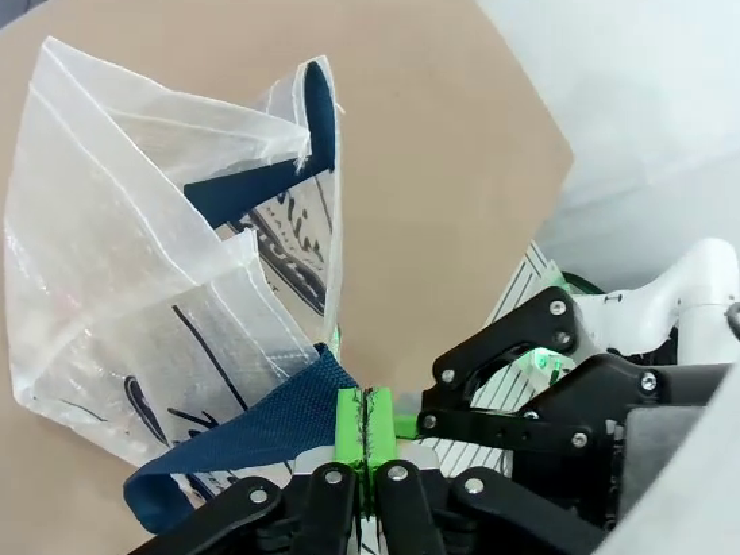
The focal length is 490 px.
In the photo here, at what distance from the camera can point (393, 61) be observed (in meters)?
0.577

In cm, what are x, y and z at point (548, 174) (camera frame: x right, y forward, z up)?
(29.5, 76.0, 17.0)

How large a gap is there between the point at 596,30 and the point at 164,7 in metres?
0.909

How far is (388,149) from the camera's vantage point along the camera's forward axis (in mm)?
555

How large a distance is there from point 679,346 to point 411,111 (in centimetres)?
58.1

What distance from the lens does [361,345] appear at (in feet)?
1.649

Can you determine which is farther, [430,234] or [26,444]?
[430,234]

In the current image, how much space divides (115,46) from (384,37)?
0.334 m

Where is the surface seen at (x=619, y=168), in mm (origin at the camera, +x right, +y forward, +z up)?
(668, 1175, 295)

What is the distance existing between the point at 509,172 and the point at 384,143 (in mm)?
237

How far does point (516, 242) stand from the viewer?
2.226ft

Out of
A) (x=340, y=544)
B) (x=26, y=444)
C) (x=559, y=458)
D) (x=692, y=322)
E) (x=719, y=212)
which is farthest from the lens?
(x=719, y=212)

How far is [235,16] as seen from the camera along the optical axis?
0.454 m

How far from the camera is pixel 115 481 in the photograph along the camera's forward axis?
34.5cm

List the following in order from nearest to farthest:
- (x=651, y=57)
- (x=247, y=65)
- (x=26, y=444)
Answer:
(x=26, y=444), (x=247, y=65), (x=651, y=57)

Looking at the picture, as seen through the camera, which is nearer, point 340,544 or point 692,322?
point 340,544

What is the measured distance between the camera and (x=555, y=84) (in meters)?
1.068

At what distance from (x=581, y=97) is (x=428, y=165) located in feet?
2.352

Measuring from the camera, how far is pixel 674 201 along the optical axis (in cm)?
116.1

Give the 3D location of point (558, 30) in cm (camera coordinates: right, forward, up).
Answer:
(42.9, 95.7, 56.0)

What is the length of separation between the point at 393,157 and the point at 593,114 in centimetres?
79.2

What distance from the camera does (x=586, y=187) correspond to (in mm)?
1280

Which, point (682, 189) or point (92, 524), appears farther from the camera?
point (682, 189)
